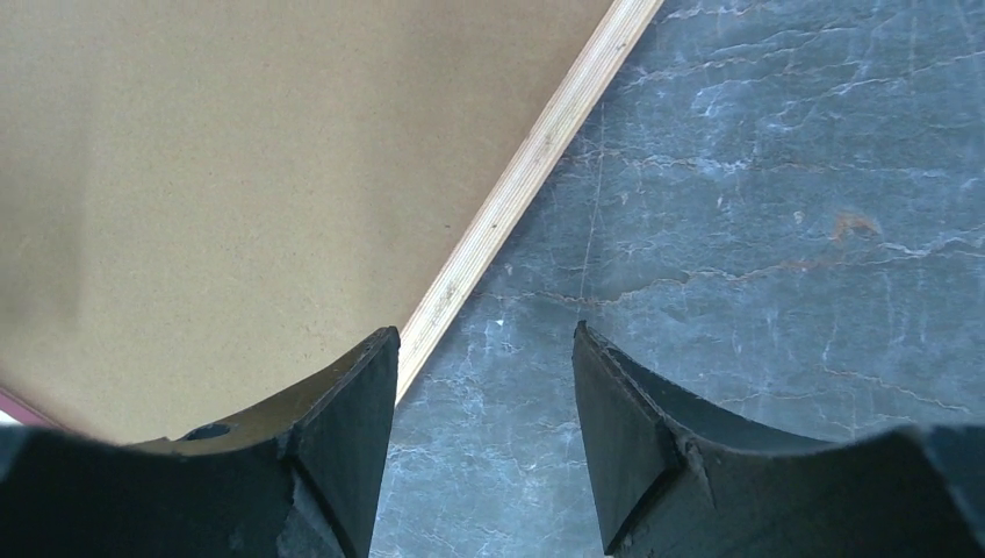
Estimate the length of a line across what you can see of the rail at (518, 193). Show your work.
Real size ≈ 1.6 cm
Endpoints: (499, 181), (530, 201)
Size in pixels = √((530 - 499)² + (201 - 181)²) = 37 px
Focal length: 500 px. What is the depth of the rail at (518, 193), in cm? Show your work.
Distance = focal length × real size / size in pixels = 500 × 1.6 / 37 = 21.6 cm
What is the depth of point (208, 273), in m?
0.23
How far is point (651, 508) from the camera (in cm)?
7.7
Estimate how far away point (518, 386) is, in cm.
22.9
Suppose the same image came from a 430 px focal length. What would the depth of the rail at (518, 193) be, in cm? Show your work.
Distance = focal length × real size / size in pixels = 430 × 1.6 / 37 = 18.6 cm
